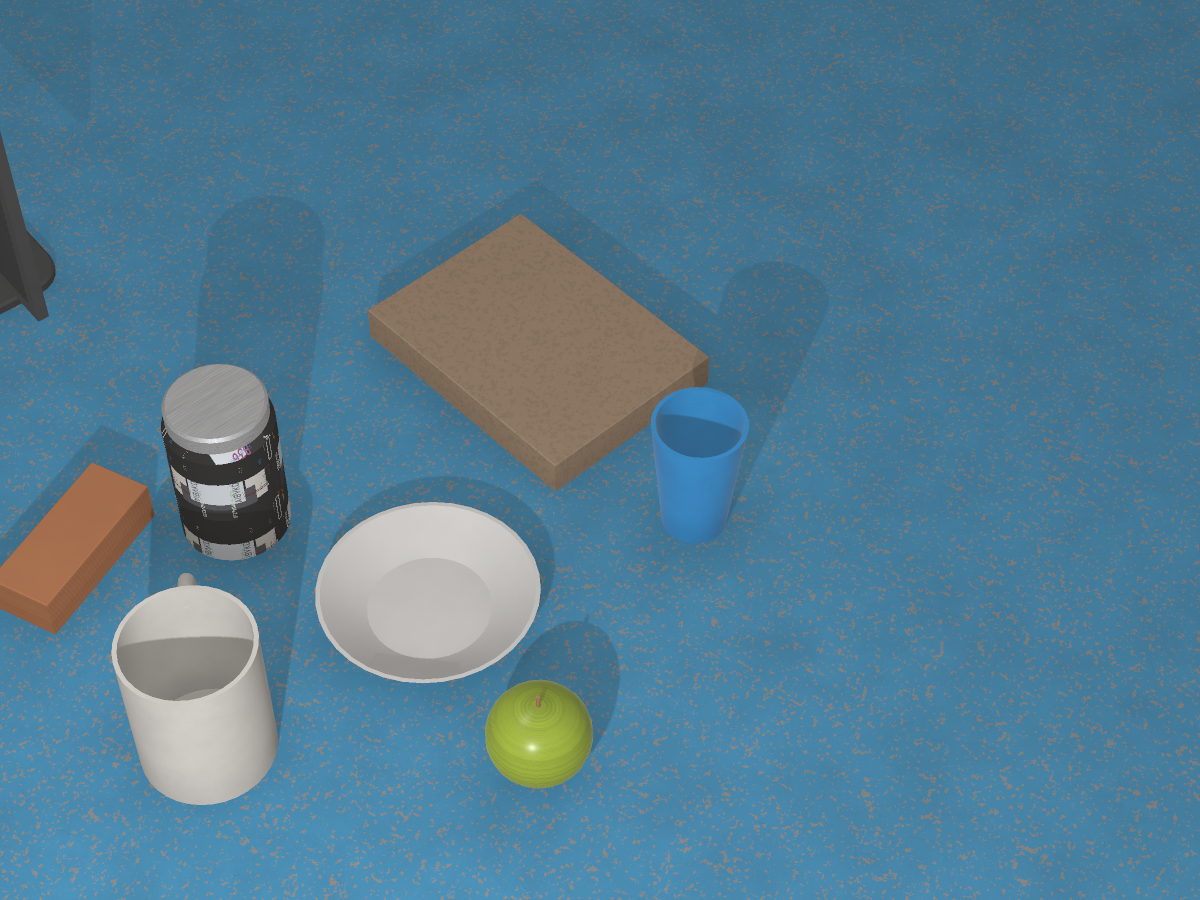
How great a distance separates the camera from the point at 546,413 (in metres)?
1.56

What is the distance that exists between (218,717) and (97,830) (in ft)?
0.41

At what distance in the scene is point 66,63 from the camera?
1851 mm

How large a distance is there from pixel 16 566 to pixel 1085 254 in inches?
32.78

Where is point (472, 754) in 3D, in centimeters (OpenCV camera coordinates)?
(-8.2, 19.5, 141.5)

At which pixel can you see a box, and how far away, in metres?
[537,349], 1.604 metres

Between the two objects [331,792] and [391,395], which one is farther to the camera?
[391,395]

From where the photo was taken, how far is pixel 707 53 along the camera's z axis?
1.86 meters

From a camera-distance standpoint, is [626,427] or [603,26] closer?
[626,427]

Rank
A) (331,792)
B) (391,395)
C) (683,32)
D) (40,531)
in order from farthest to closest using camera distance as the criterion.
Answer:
(683,32) → (391,395) → (40,531) → (331,792)

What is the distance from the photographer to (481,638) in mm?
1467

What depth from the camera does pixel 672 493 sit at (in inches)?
58.51

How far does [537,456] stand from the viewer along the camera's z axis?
1.55 m

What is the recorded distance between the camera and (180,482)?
4.789 ft

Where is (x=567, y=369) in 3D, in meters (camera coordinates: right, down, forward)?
(-0.023, -0.058, 1.591)

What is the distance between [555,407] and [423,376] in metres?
0.11

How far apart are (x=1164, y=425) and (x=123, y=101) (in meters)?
0.87

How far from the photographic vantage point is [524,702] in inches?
53.84
